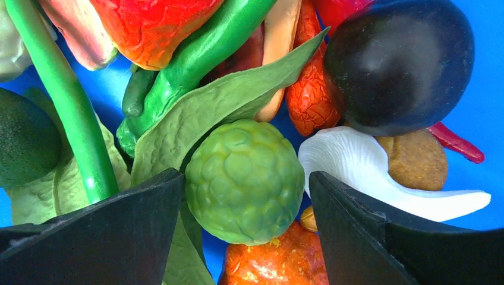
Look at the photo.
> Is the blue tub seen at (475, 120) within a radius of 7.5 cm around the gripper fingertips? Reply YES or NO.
NO
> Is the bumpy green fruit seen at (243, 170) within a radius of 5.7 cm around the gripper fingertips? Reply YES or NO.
YES
